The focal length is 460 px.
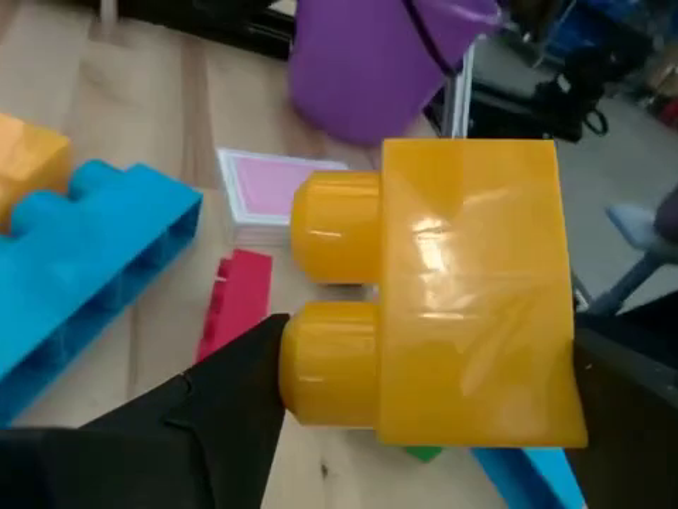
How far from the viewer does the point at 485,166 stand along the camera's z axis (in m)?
0.10

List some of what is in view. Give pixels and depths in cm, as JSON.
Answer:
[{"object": "yellow brick", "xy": [437, 306], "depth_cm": 8.9}]

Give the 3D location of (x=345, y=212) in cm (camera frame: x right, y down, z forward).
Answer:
(0.2, -0.9, 9.9)

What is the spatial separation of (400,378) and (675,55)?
6.07m

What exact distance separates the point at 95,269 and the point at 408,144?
14.6 centimetres

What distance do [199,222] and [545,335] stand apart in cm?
22.4

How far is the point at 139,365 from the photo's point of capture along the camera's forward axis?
0.658ft

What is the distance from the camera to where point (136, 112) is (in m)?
0.32

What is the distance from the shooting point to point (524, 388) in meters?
0.08

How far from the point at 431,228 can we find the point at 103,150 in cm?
25.4

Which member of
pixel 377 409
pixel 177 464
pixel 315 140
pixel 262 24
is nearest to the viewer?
pixel 177 464

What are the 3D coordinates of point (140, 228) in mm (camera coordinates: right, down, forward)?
(-88, -12, 211)

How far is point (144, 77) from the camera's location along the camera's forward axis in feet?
1.16

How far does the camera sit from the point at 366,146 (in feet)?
1.31

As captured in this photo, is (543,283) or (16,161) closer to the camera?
(543,283)

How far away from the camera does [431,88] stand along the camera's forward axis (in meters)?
0.35

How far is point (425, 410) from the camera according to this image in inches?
3.36

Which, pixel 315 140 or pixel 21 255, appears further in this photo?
pixel 315 140
